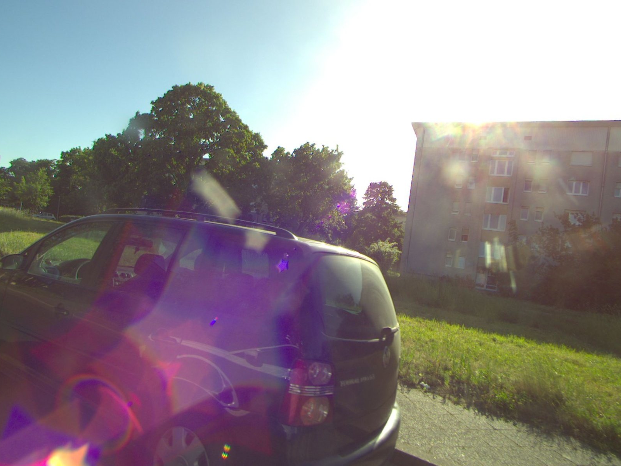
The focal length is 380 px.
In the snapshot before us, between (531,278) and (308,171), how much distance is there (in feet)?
79.5

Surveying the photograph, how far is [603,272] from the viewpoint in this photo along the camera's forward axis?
23.0 meters

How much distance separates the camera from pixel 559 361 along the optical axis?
654 centimetres

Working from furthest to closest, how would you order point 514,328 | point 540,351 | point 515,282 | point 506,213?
1. point 506,213
2. point 515,282
3. point 514,328
4. point 540,351

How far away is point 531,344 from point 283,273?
26.1ft

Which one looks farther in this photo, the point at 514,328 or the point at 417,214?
the point at 417,214

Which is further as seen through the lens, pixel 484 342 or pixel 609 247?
pixel 609 247

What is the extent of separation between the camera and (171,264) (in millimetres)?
2373

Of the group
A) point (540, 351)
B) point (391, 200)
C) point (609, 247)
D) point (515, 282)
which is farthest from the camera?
point (391, 200)

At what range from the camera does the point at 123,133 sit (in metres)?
38.7

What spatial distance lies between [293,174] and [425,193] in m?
14.4

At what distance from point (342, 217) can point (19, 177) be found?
61.5 m

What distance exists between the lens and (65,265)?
3043 millimetres

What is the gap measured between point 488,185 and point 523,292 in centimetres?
1544

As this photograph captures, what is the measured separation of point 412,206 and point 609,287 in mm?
21188

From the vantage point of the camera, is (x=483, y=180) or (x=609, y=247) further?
(x=483, y=180)

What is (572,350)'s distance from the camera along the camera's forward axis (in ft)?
26.6

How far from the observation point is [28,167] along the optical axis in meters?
72.4

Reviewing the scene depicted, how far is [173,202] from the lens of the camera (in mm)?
39385

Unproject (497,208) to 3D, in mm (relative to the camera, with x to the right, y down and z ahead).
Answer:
(18554, -2332, 38683)

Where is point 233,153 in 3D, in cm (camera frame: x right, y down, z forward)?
(-724, -714, 3577)

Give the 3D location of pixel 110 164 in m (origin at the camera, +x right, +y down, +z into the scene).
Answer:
(-18.63, -6.10, 35.38)

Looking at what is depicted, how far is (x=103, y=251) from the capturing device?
105 inches
